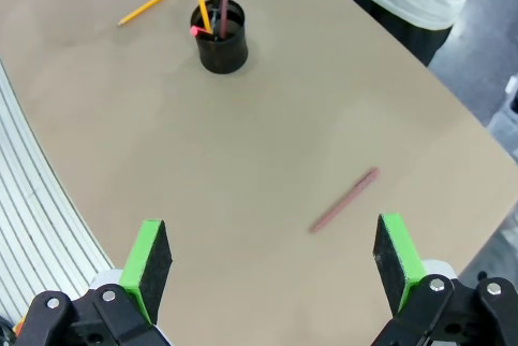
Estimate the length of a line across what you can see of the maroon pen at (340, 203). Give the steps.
True size ≈ 14.2 cm
Edge pixels: (310, 232), (378, 168)
Apparent size = √((378 − 310)² + (232 − 168)²) = 93 px
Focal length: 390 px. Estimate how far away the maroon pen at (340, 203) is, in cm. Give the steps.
Depth = focal length × true size / apparent size = 390 × 14.2 / 93 = 59.5 cm
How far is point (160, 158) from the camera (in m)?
0.59
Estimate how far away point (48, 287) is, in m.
0.63
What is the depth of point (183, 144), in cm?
59.8
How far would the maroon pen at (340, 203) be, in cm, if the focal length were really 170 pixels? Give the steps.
Depth = focal length × true size / apparent size = 170 × 14.2 / 93 = 26.0 cm
